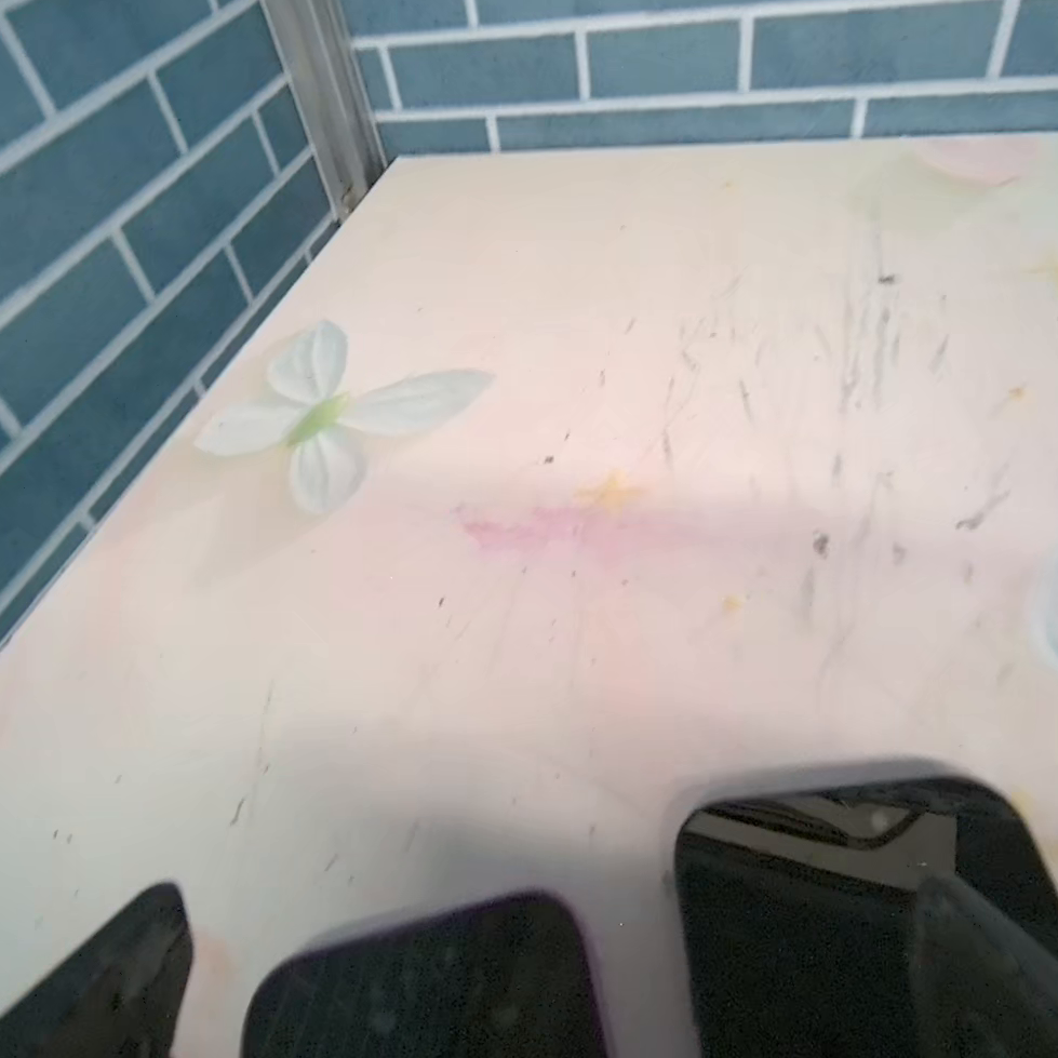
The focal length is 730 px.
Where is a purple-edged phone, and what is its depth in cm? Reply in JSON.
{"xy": [420, 994], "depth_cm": 14.7}
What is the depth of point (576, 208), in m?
0.374
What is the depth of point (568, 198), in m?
0.382
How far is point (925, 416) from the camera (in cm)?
24.2
